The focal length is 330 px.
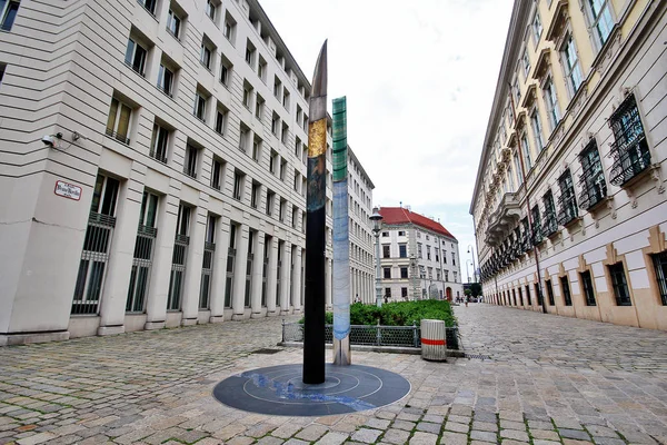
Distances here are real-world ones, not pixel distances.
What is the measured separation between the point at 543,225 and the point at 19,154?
24.2 metres

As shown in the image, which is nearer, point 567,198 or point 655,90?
point 655,90

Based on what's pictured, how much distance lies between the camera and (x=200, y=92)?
17828 mm

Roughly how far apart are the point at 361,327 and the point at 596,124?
11968 millimetres

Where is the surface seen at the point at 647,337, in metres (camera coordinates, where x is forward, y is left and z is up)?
(8.79, -8.34, -3.06)

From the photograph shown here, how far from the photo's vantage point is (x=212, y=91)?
1814 centimetres

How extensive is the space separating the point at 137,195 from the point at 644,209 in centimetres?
1737

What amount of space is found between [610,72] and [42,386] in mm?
16773

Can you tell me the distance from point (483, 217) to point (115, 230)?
142 ft

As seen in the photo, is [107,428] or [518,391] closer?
[107,428]

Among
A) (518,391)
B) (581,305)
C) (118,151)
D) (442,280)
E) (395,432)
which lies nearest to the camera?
(395,432)

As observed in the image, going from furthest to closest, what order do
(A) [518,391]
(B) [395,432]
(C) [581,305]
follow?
(C) [581,305] > (A) [518,391] > (B) [395,432]

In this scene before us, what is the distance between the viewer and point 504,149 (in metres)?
26.7

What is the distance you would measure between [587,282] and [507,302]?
67.4 feet

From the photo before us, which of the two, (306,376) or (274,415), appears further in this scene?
(306,376)

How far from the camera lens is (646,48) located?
938cm

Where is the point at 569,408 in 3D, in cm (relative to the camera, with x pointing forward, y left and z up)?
(396, -283, -223)

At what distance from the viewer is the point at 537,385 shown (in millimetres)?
4969

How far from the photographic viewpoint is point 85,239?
11.2 m

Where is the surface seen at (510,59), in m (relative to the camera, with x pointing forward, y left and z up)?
(24.00, -12.86, 11.81)

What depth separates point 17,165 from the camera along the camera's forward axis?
1052 cm

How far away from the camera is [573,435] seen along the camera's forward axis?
323cm

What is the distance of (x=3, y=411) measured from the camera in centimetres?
403
